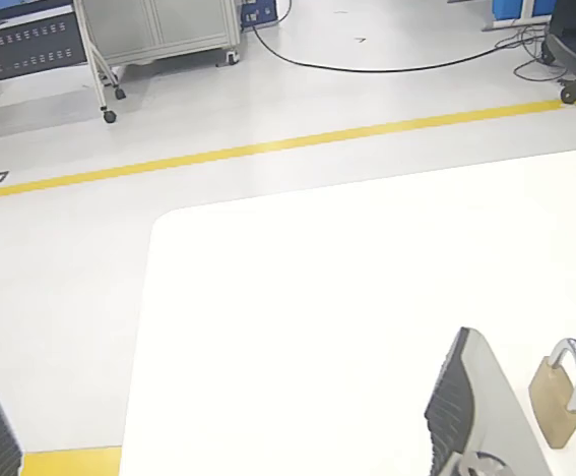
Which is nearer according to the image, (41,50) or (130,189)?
(130,189)

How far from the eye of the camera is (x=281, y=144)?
85.18 inches

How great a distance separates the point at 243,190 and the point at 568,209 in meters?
1.50

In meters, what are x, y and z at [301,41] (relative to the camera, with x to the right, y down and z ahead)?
(0.073, -1.220, 3.268)

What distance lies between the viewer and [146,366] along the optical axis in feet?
1.17

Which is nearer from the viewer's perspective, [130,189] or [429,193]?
[429,193]

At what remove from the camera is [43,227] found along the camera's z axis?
6.077 ft

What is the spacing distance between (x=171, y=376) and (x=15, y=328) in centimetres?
131.1

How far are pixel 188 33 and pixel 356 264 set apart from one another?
3035 mm

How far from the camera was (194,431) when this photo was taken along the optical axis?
31.1 cm

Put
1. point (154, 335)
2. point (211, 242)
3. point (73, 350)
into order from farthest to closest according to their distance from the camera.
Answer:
point (73, 350) > point (211, 242) > point (154, 335)

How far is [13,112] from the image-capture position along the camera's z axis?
291.9 cm

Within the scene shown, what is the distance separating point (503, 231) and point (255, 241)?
0.22 metres

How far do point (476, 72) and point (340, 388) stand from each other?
2516 millimetres

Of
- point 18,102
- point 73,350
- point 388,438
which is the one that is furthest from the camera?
point 18,102

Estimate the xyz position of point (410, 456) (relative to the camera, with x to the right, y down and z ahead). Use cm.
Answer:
(7.6, 13.3, 29.2)

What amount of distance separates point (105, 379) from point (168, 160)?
1.21 m

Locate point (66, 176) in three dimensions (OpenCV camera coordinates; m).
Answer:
(-1.009, -0.290, 2.171)

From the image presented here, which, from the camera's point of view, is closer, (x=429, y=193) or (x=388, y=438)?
(x=388, y=438)

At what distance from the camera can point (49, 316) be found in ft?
4.68

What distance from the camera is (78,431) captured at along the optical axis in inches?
42.82

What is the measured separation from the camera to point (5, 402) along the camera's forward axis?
116.8 centimetres

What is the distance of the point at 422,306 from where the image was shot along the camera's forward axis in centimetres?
38.7
